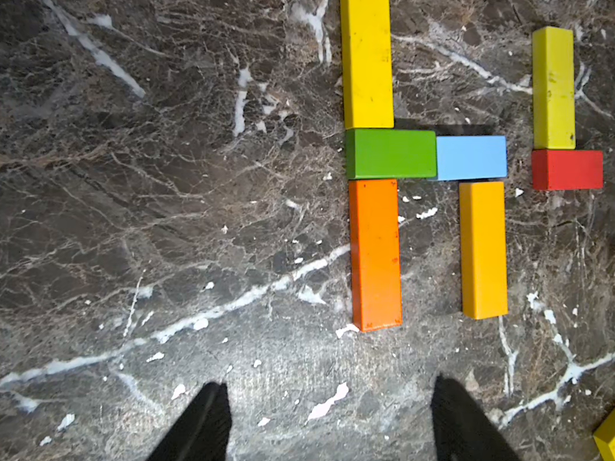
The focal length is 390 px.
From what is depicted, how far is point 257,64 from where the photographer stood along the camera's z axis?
229mm

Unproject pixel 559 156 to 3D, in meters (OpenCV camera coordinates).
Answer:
(0.197, -0.054, 0.289)

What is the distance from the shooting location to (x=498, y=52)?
0.281 m

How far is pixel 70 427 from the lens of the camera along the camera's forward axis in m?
0.221

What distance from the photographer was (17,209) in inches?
7.97

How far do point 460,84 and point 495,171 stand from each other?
6.6cm

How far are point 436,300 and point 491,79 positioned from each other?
16.2cm

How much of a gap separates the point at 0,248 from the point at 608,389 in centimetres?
45.3

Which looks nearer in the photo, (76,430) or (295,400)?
(76,430)

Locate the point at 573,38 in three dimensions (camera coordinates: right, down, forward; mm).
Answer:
(226, -152, 302)

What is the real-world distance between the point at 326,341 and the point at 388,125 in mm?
136

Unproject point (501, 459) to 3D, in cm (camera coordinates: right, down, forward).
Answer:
(3.4, 3.7, 7.2)

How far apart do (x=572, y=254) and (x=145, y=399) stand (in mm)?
329

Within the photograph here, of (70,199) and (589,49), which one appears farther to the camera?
(589,49)

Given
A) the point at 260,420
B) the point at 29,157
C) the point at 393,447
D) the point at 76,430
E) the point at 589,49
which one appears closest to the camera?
the point at 29,157

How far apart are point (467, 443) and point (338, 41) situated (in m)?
0.225

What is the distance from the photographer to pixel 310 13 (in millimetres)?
235

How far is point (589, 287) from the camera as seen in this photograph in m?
0.329

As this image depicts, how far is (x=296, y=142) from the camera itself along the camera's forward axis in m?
0.241

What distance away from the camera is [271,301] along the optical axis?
247mm

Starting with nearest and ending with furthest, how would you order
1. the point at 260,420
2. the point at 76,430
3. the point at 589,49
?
1. the point at 76,430
2. the point at 260,420
3. the point at 589,49

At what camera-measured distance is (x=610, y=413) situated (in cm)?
34.3

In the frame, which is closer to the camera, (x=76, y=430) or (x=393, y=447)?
(x=76, y=430)
